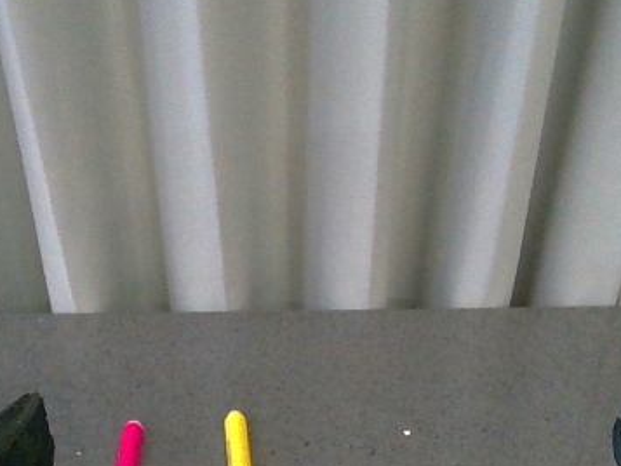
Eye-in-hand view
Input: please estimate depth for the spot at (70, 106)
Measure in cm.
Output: 57.7 cm
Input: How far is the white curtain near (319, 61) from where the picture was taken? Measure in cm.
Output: 59.8 cm
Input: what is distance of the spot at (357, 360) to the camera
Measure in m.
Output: 0.593 m
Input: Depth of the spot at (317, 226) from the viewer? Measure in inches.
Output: 26.4 in
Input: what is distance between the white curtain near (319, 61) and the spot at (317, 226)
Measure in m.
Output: 0.157 m
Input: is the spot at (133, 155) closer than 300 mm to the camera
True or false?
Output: false
